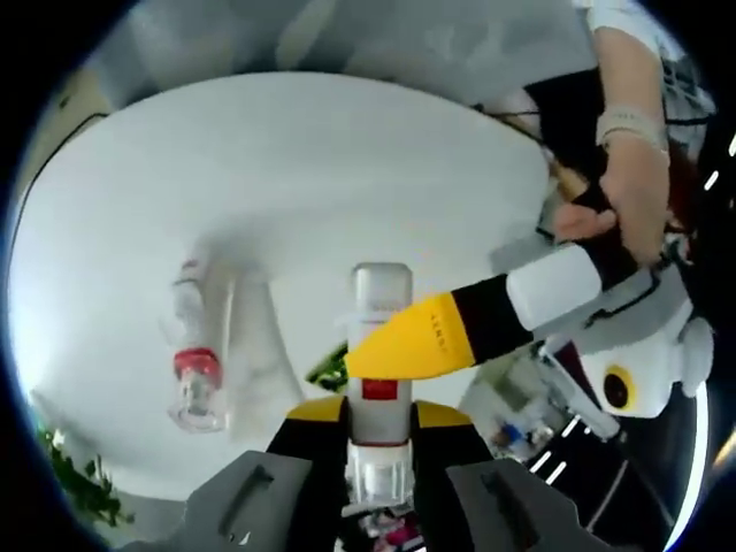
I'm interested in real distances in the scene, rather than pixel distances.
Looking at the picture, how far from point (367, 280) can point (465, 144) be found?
0.958 feet

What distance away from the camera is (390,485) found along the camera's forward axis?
0.09 metres

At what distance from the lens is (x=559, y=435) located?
278.8 centimetres

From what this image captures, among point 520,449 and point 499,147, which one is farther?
point 520,449

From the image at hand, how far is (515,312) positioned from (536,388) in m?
3.79

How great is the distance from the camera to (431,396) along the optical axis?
2.068 feet

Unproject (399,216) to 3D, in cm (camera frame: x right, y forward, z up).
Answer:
(2.3, 29.9, 9.0)

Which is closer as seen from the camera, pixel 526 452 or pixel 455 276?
pixel 455 276

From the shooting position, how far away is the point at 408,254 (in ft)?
1.10

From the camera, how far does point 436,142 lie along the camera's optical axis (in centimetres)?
26.5

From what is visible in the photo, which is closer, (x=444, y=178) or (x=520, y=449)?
(x=444, y=178)

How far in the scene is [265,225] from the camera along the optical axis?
229 millimetres

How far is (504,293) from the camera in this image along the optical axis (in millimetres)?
70

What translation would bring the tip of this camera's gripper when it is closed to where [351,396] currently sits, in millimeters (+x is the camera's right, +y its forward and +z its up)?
(-24, -29, 9)

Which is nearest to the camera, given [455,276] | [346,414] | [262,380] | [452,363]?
[452,363]

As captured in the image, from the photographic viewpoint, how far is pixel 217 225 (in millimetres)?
203

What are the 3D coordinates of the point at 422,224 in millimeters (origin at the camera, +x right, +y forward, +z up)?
(56, 323, 86)

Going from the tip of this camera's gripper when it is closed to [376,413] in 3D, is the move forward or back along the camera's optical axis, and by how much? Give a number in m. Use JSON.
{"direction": "back", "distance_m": 0.032}

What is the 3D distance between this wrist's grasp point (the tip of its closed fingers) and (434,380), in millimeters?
504

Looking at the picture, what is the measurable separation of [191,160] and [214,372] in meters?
0.19

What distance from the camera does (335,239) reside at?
275mm

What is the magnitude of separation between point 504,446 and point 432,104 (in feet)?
10.96

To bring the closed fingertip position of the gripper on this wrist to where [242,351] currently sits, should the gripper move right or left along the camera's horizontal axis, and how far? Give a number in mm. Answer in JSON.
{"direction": "left", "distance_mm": 112}

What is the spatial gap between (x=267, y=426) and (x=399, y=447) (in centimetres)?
8.0

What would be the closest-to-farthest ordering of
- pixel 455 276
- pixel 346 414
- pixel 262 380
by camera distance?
pixel 346 414, pixel 262 380, pixel 455 276

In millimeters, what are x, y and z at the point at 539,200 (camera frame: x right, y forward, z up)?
(348, 430, 192)

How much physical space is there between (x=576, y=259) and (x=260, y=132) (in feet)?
0.83
